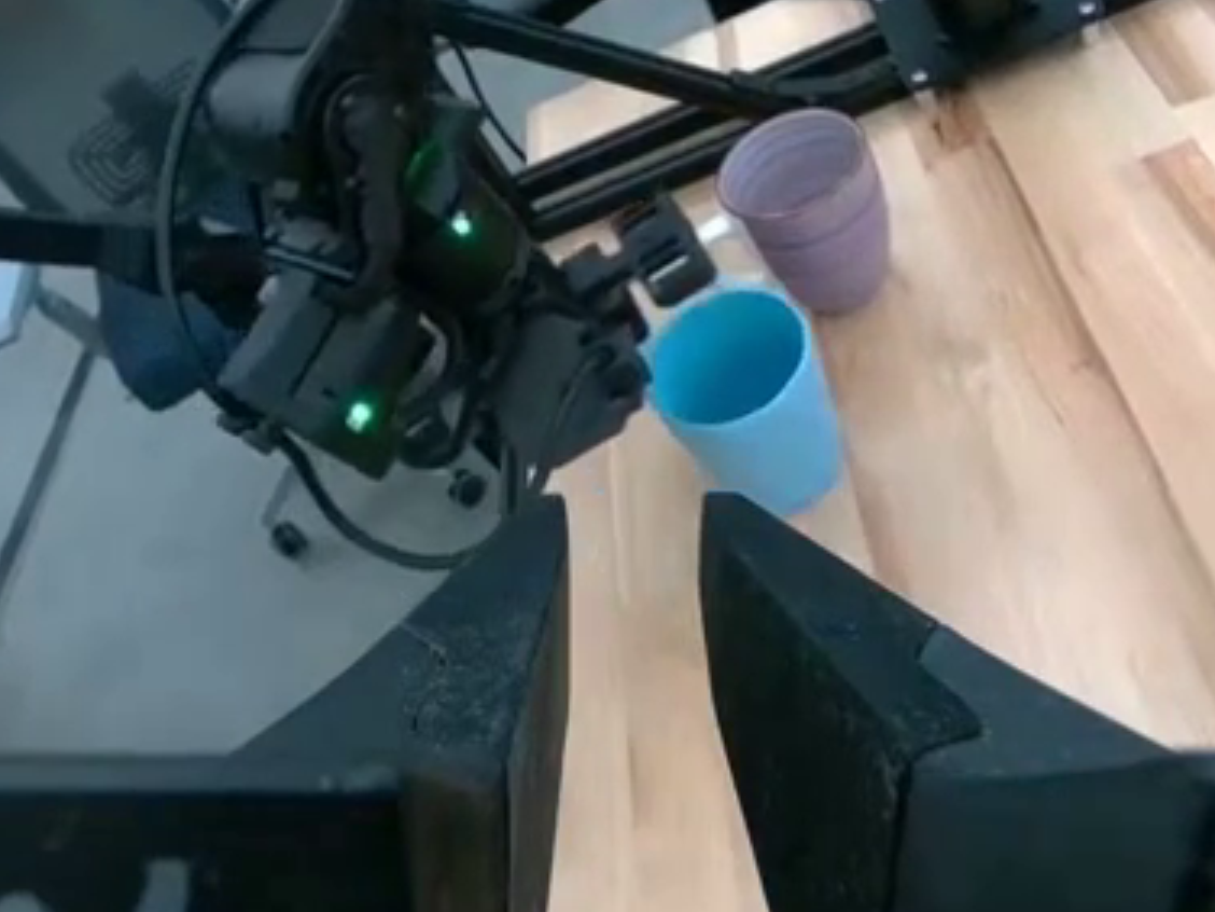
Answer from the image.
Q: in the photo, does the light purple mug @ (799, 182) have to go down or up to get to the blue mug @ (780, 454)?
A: Down
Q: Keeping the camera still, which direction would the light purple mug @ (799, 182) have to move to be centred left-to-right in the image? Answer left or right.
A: Left
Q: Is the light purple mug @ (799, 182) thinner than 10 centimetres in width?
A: Yes
